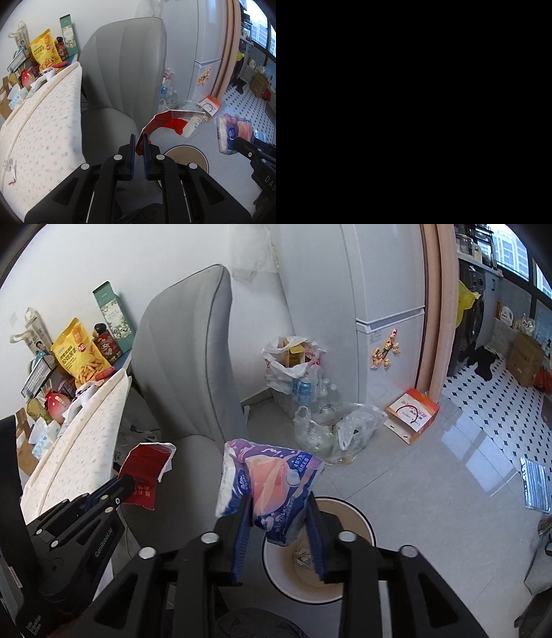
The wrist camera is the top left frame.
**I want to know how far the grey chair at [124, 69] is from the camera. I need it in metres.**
It's 0.411 metres away.

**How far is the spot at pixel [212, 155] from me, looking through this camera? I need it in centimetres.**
The spot at pixel [212, 155] sits about 72.3 centimetres away.

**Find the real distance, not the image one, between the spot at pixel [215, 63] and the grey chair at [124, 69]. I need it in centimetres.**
I get 86.3 centimetres.

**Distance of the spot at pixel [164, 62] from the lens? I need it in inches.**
Somewhere near 9.9 inches.

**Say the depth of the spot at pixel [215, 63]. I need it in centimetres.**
About 71.0 centimetres.

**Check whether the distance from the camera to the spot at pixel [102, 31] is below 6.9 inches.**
no

